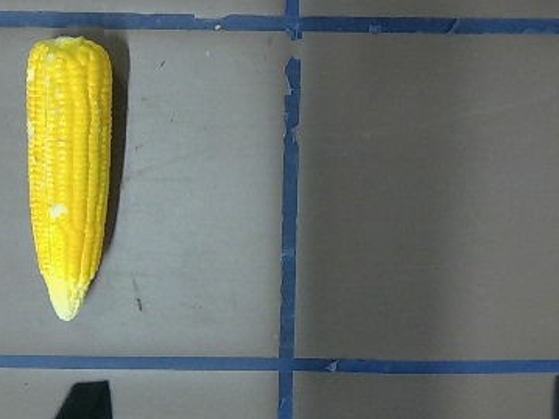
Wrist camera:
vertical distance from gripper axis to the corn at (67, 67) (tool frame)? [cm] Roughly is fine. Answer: 7 cm up
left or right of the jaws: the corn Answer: left
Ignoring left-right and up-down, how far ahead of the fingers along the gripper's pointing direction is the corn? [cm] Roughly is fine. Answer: approx. 27 cm
